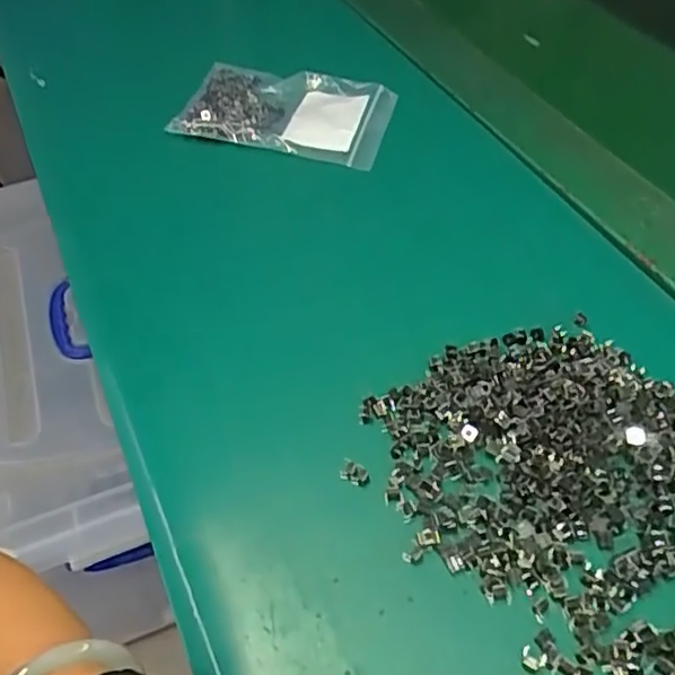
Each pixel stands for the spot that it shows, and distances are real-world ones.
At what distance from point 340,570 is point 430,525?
0.044 meters

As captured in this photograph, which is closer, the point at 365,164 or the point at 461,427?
the point at 461,427

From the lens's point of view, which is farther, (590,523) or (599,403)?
(599,403)

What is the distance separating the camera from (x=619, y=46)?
105.7 cm

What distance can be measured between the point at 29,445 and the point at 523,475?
621 mm

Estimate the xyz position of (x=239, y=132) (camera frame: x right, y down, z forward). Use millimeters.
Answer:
(-69, -145, 491)

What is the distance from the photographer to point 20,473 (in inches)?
29.56

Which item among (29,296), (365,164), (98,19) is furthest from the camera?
(29,296)

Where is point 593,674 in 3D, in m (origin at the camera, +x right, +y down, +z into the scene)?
(0.096, 0.127, 0.261)

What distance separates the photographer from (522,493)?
1.017ft

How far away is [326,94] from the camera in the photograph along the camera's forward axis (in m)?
0.531

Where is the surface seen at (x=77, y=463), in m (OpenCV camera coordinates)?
(-0.281, 0.136, 0.750)

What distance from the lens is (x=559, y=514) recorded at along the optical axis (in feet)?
0.990

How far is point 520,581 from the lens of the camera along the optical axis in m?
0.286

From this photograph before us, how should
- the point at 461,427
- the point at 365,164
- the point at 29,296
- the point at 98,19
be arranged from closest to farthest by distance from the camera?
the point at 461,427, the point at 365,164, the point at 98,19, the point at 29,296

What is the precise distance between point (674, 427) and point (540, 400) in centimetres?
6.1

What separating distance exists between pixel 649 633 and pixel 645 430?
0.305 feet

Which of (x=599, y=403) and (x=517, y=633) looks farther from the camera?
(x=599, y=403)

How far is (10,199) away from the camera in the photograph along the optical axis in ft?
3.209

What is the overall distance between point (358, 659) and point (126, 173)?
2.699 feet

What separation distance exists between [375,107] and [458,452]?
301 millimetres

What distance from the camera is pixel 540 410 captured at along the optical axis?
33.1cm

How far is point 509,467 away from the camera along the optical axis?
31.8cm
